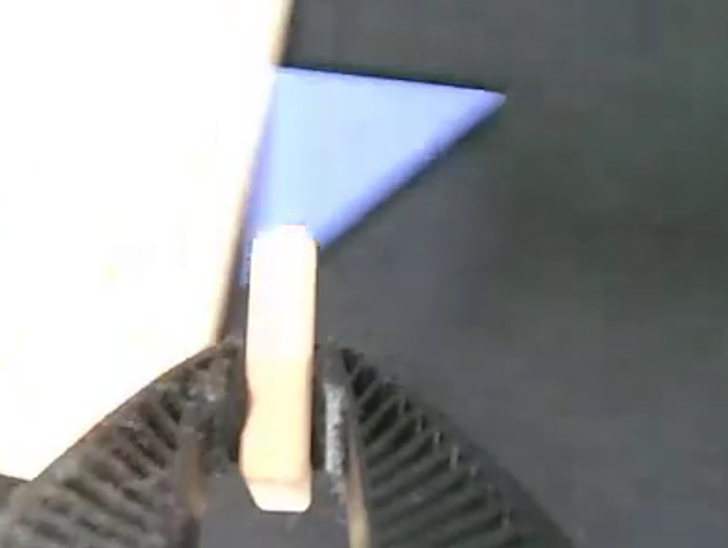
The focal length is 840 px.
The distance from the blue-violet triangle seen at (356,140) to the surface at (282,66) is 22 mm.
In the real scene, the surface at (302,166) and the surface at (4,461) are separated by 97 mm, point to point.
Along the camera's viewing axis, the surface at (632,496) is 210 mm out.
